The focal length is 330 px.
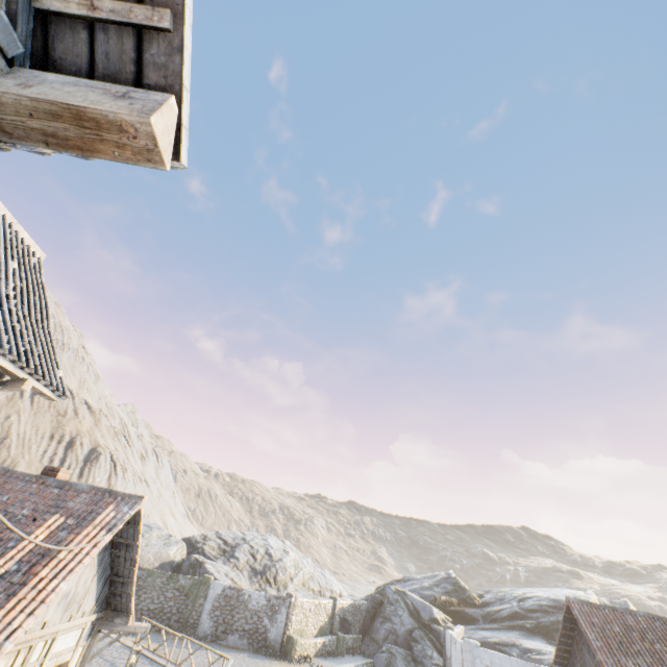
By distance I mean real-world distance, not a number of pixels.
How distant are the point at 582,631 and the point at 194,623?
873 inches

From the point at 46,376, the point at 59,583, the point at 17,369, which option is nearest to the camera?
the point at 17,369

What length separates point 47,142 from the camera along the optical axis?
5.45 feet

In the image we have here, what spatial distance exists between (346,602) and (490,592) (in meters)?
18.7

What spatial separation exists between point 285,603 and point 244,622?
2759 millimetres

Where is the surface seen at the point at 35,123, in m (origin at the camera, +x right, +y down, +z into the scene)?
(-1.42, -1.00, 1.59)

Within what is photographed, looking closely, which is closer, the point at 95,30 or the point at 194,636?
the point at 95,30

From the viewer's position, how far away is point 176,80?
1702 mm

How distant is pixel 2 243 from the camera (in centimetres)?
599

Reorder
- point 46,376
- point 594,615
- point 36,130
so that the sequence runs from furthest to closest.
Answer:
point 594,615 > point 46,376 > point 36,130

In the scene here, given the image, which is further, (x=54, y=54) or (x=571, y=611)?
(x=571, y=611)

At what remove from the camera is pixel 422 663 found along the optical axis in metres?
23.1

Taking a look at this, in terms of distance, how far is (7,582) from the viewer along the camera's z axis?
6523 millimetres

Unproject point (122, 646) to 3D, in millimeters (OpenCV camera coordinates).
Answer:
(-11064, 16419, 17484)

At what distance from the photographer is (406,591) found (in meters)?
29.1

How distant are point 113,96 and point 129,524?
11.1 meters

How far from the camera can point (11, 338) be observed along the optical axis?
495cm

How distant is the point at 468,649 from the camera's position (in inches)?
721

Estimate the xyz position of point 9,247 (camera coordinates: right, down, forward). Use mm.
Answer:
(-6023, -1600, 6207)

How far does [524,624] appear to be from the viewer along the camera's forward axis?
2780 cm

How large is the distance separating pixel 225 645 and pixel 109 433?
51441mm

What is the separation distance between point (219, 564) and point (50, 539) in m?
24.6
